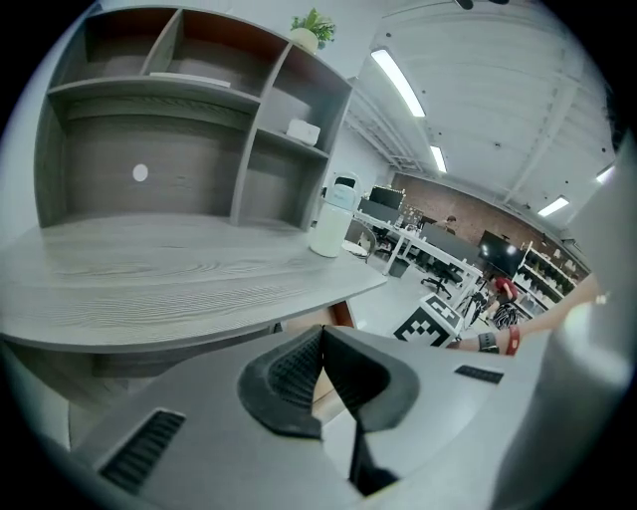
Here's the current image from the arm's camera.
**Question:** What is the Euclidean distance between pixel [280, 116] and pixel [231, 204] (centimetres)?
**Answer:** 33.7 cm

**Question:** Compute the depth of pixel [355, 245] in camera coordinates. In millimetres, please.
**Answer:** 1715 mm

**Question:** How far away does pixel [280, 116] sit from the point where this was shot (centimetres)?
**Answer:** 38.0 cm

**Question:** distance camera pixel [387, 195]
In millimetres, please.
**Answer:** 2212 mm

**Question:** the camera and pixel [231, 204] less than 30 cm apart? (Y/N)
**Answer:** N

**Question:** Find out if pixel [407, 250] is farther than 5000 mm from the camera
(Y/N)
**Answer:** N

